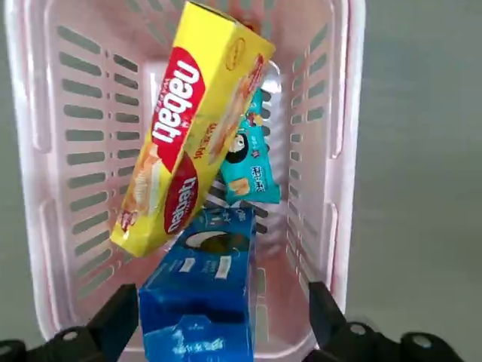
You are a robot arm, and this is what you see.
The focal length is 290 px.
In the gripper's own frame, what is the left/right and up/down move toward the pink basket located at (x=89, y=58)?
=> 4.2 in to the left; 5.5 in up
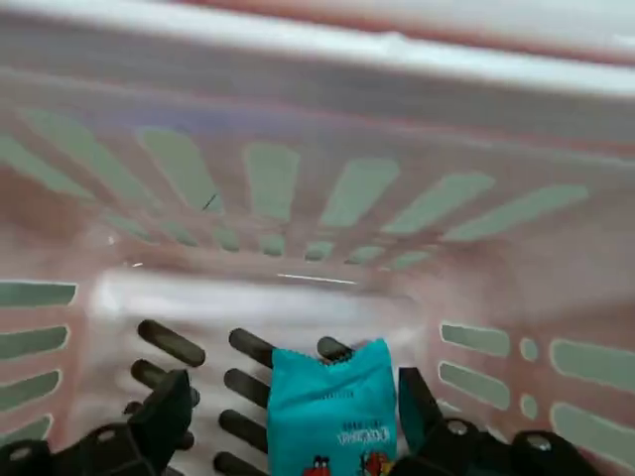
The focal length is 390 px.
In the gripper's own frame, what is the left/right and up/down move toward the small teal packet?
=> 0.5 in to the right; 0.6 in down
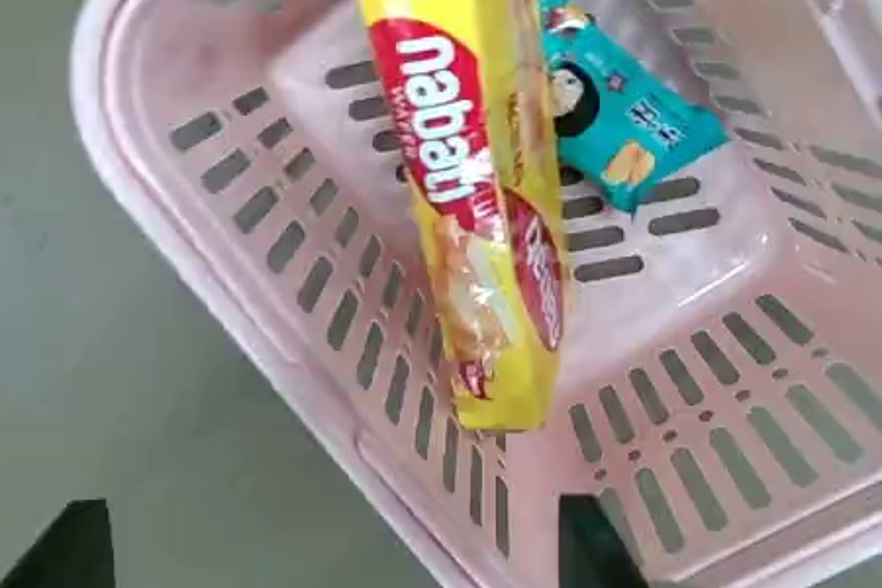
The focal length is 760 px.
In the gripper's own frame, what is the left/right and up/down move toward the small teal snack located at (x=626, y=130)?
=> 4.3 in to the right; 3.1 in up
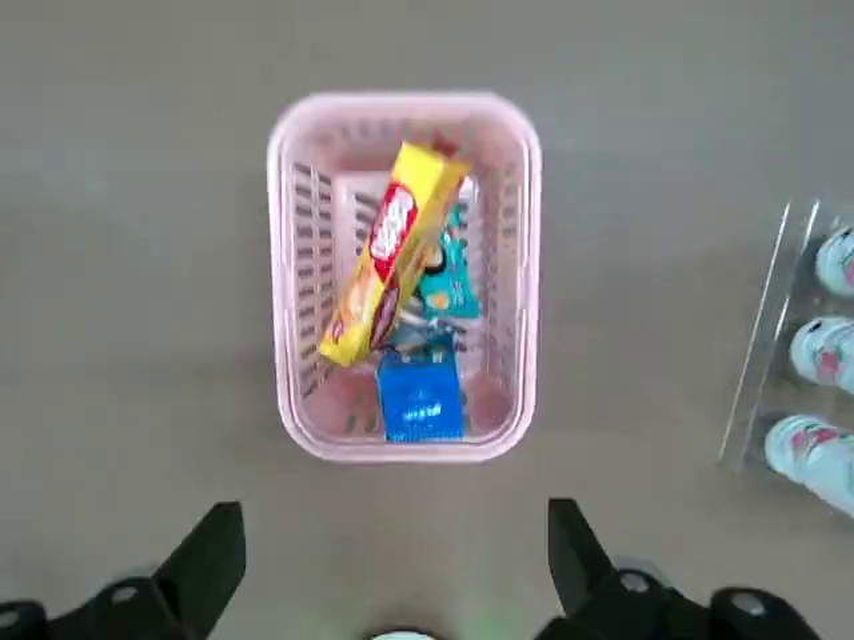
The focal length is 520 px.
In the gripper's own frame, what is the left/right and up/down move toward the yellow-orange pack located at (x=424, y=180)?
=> 0.2 in to the right; 5.3 in up
